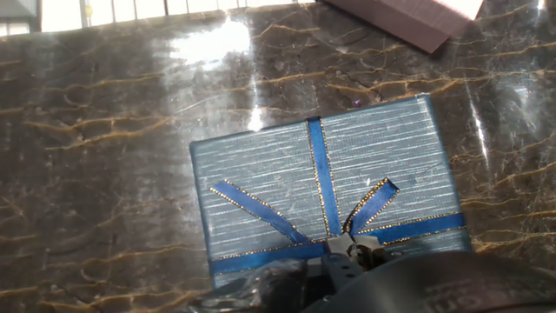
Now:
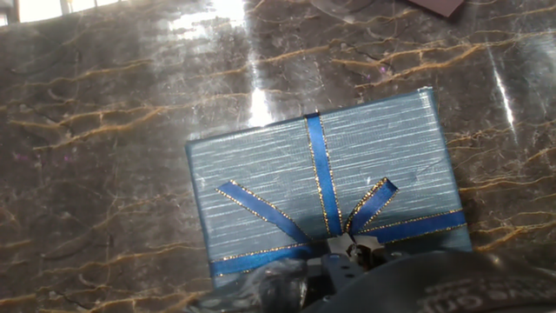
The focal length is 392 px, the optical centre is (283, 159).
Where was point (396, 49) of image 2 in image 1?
[384, 79]
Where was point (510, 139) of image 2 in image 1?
[482, 164]
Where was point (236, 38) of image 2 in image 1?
[243, 60]
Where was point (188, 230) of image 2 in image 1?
[188, 232]
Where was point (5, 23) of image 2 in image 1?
[27, 31]
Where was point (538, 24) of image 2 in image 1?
[509, 65]
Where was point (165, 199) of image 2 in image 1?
[168, 202]
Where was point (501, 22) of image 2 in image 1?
[478, 60]
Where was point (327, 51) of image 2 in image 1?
[323, 77]
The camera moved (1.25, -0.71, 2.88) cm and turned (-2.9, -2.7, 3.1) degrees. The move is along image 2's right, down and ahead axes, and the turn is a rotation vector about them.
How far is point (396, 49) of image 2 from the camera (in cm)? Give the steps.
Same point in image 1: (384, 79)
Lens distortion: small
Corrected for the turn = (384, 79) rotated by (2.9, 2.7, -3.1) degrees = (400, 51)
Shift in x = 400 - 396 = 4 px, too small to triangulate
Depth ≈ 31.6 cm
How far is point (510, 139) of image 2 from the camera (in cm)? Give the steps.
Same point in image 1: (482, 164)
Lens distortion: small
Corrected for the turn = (482, 164) rotated by (2.9, 2.7, -3.1) degrees = (506, 132)
Shift in y = 132 - 139 = -7 px, too small to triangulate
Depth ≈ 31.3 cm
